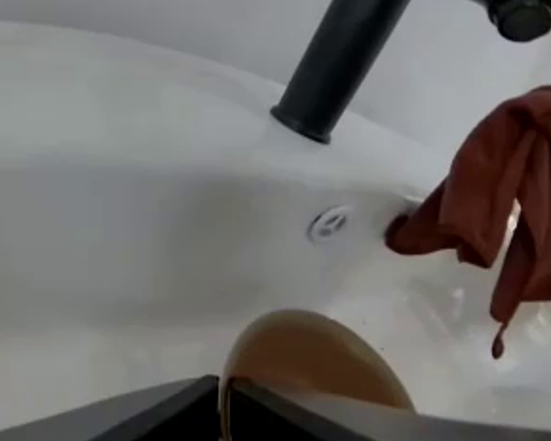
Please compute the straight-line distance between the spot at (x=57, y=50) and the spot at (x=335, y=71). I need it in inches. Just the number. -> 6.9
How far into the scene is the spot at (x=335, y=71), counting from the camera in inches? Just the number. -> 7.1
From the camera, how far is the spot at (x=80, y=151) in inches? Just the number. -> 3.6
How long would a straight line from the spot at (x=141, y=0) to the spot at (x=255, y=46) be in inches? Just the number. -> 4.0
Depth ordering question: the spot at (x=141, y=0) in front of the spot at (x=213, y=56) relative to the camera? -> Yep.
For this image, is the camera closer to the spot at (x=57, y=50) or not, when compared with the spot at (x=341, y=160)? -> Yep.
Tell me the distance between the camera and the spot at (x=255, y=46). I need it in inches. Just the number. -> 9.2
